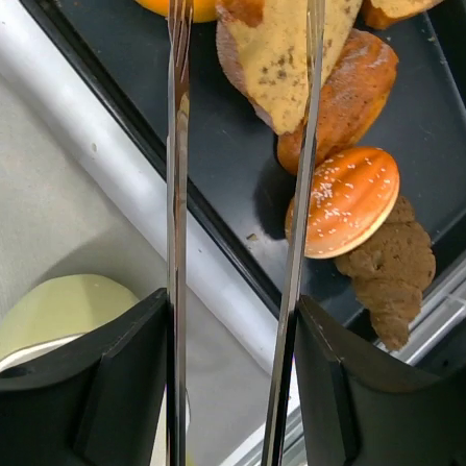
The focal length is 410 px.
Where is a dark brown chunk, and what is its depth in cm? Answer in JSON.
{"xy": [392, 273], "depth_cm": 26.9}
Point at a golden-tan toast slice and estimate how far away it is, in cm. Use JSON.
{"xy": [279, 57], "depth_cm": 21.8}
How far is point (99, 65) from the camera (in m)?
0.23
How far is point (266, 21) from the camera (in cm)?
20.0
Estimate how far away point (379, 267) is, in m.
0.27
